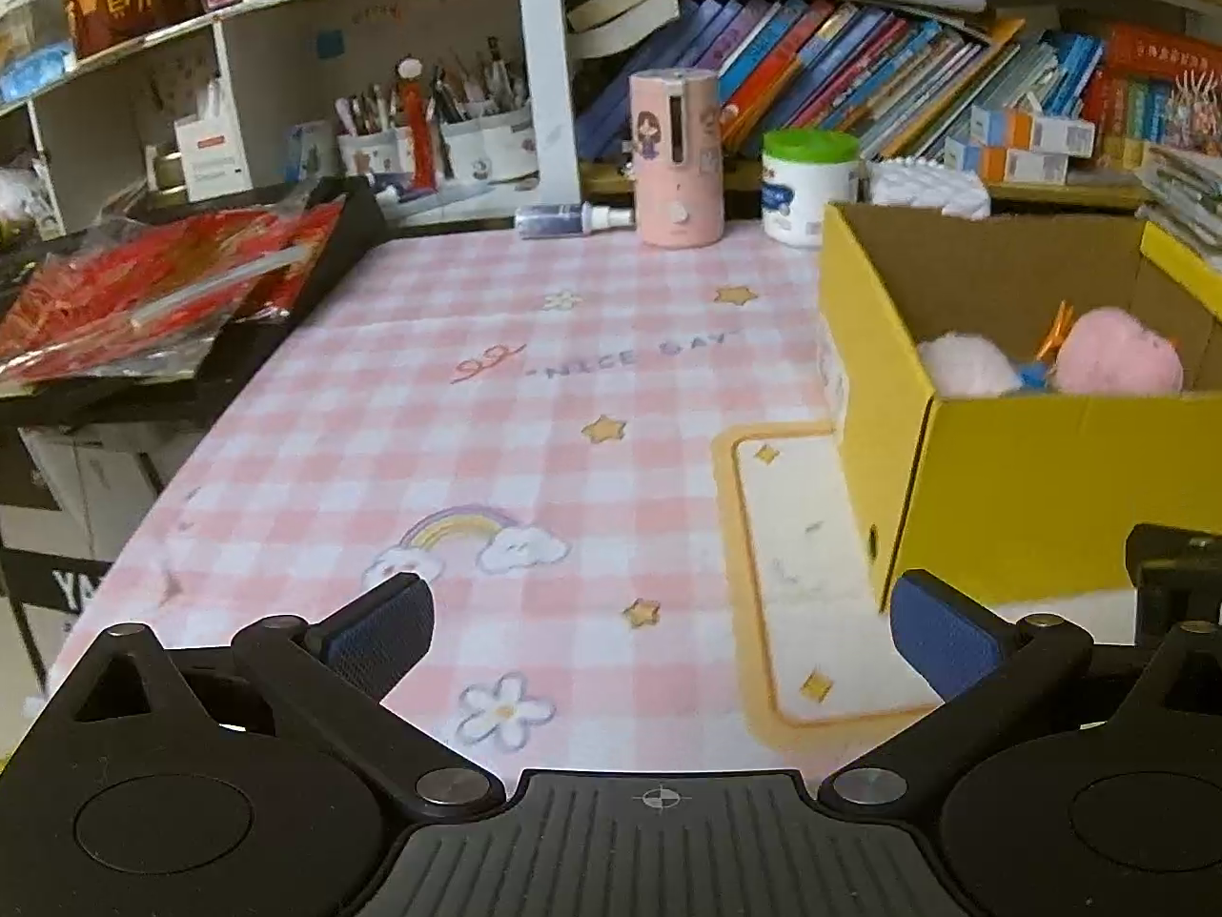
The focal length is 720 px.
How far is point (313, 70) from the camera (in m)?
0.87
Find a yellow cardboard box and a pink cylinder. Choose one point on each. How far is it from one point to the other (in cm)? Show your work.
Yellow cardboard box: pixel (1019, 495), depth ≈ 25.7 cm
Pink cylinder: pixel (674, 107), depth ≈ 58.7 cm
Gap in the image plane ≈ 32.5 cm
Depth gap = 58.7 − 25.7 = 33.0 cm
Total distance = √(gap in the image plane² + depth gap²) = √(32.5² + 33.0²) = 46.3 cm
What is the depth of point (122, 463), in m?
1.00
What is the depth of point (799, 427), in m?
0.42
